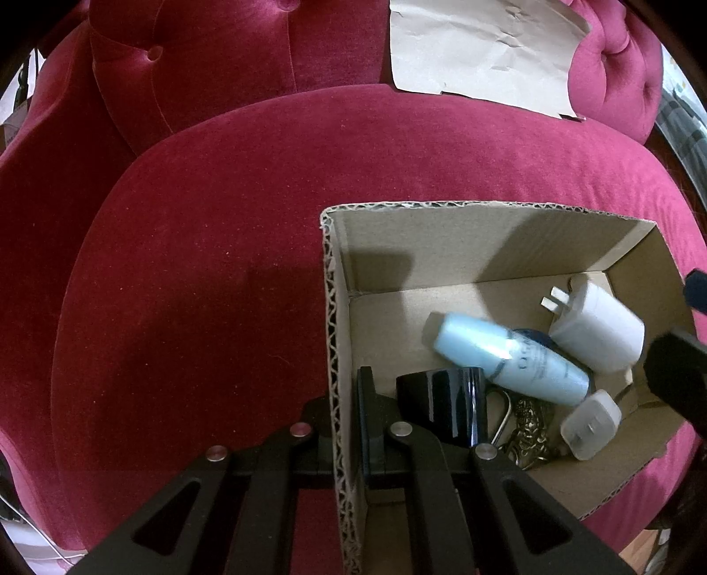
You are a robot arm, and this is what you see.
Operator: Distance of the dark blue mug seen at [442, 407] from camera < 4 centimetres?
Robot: nope
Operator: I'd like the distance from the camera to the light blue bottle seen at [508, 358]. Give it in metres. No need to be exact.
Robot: 0.10 metres
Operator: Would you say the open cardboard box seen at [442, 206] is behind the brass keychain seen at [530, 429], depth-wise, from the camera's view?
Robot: nope
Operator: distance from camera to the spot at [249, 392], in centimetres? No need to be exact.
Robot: 13 centimetres
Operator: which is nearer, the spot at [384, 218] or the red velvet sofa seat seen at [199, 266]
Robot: the spot at [384, 218]
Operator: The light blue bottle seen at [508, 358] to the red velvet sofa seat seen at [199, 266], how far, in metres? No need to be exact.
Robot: 0.18 metres
